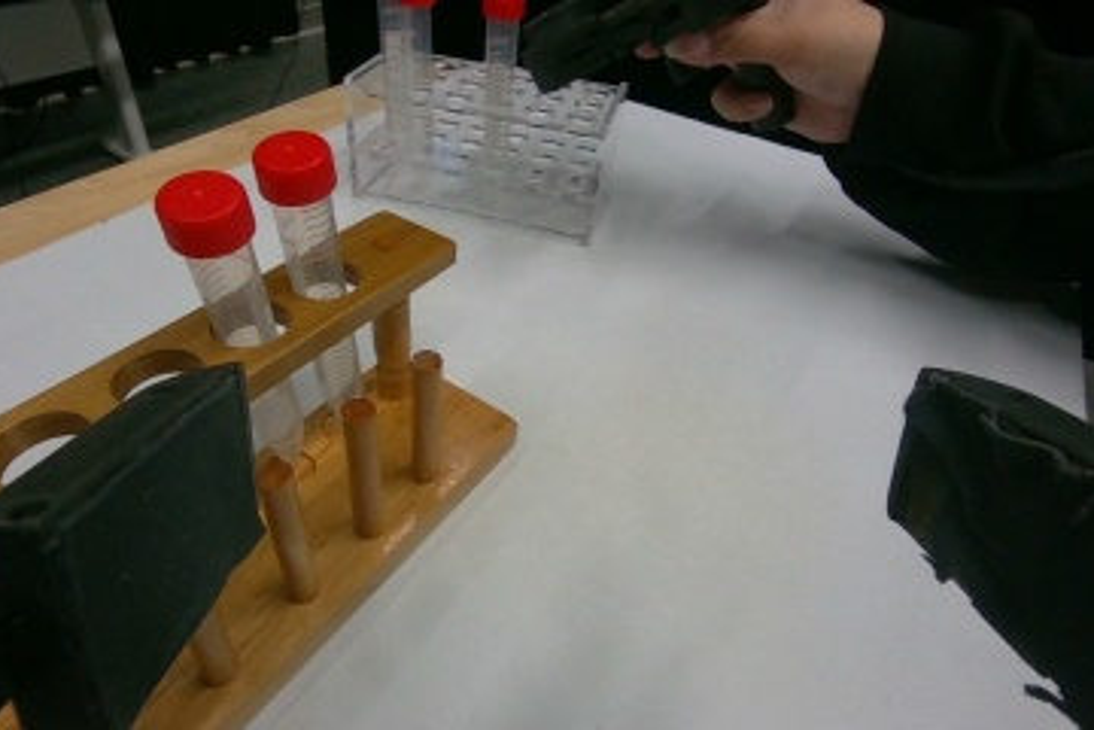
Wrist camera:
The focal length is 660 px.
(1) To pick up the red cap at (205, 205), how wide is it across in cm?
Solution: 1.9 centimeters.
